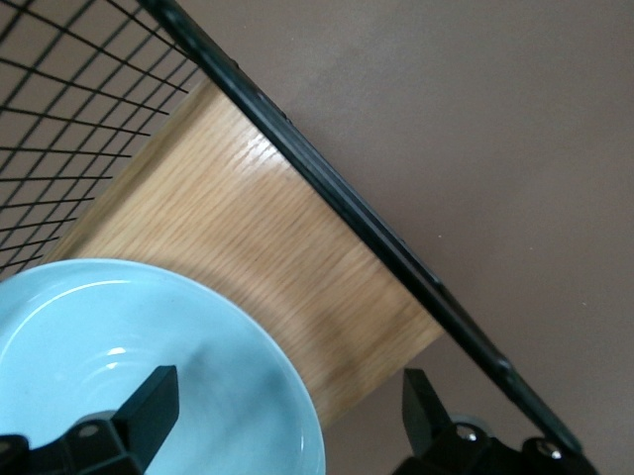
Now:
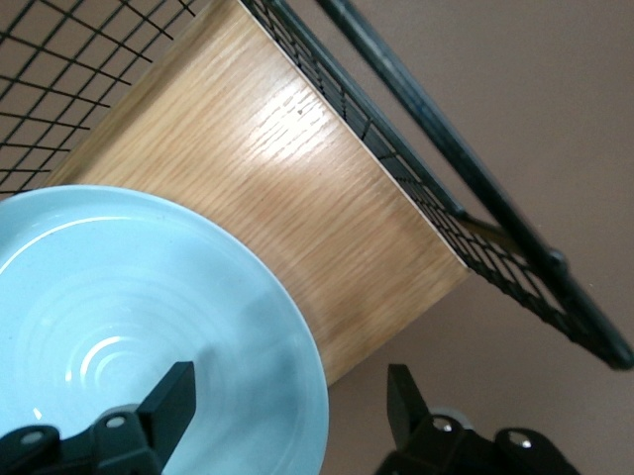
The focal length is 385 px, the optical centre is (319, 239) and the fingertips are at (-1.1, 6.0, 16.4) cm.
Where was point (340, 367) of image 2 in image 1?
[335, 412]
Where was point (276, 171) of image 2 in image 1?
[268, 233]
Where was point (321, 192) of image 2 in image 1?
[311, 251]
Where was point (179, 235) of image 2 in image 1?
[177, 294]
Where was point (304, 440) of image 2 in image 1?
out of view
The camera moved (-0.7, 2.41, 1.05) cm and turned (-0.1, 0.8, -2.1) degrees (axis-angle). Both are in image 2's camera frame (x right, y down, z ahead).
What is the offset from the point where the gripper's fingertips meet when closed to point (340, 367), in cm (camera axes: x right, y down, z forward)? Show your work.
In image 1: (335, 412)
Lens distortion: small
Corrected for the turn = (335, 412) rotated by (0.1, -0.8, 2.1) degrees = (323, 412)
Shift in y = 412 − 367 = 45 px
Pixels from centre = 412 − 239 = 173 px
Depth = (focal length × move down − pixels from centre × move ahead) ÷ shift = (385 × 2.41 − 173 × 1.05) ÷ 45 = (927.85 − 181.65) ÷ 45 = 746.2 ÷ 45 = 16.6 cm
Right of the camera = (x − centre x) × depth ÷ focal length = (340 − 319) × 16.6 ÷ 385 = 0.9 cm
Down from the camera = (y − centre y) × depth ÷ focal length = (367 − 239) × 16.6 ÷ 385 = 5.5 cm
From the fingertips = (right, down, depth) − fingertips = (0.9, 5.5, 16.6) − (-1.1, 6.0, 16.4) = (2.0, -0.5, 0.2) cm
Between the fingers? yes
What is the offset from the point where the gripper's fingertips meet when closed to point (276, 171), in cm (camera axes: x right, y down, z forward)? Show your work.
In image 1: (268, 233)
Lens distortion: small
Corrected for the turn = (268, 233) rotated by (0.1, -0.8, 2.1) degrees = (263, 230)
Shift in y = 230 − 171 = 59 px
Pixels from centre = 230 − 239 = -9 px
Depth = (focal length × move down − pixels from centre × move ahead) ÷ shift = (385 × 2.41 − (-9) × 1.05) ÷ 59 = (927.85 − (-9.45)) ÷ 59 = 937.3 ÷ 59 = 15.9 cm
Right of the camera = (x − centre x) × depth ÷ focal length = (276 − 319) × 15.9 ÷ 385 = -1.8 cm
Down from the camera = (y − centre y) × depth ÷ focal length = (171 − 239) × 15.9 ÷ 385 = -2.8 cm
From the fingertips = (right, down, depth) − fingertips = (-1.8, -2.8, 15.9) − (-1.1, 6.0, 16.4) = (-0.7, -8.8, -0.5) cm
Between the fingers? no
